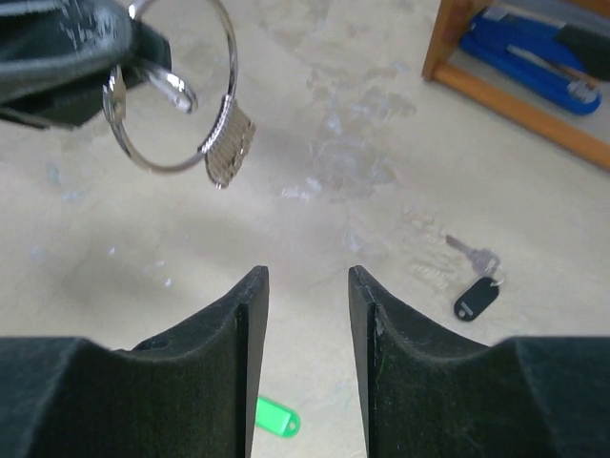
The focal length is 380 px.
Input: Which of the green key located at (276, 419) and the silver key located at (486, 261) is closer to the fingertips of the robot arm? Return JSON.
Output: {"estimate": "green key"}
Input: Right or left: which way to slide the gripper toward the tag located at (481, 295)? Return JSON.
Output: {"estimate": "right"}
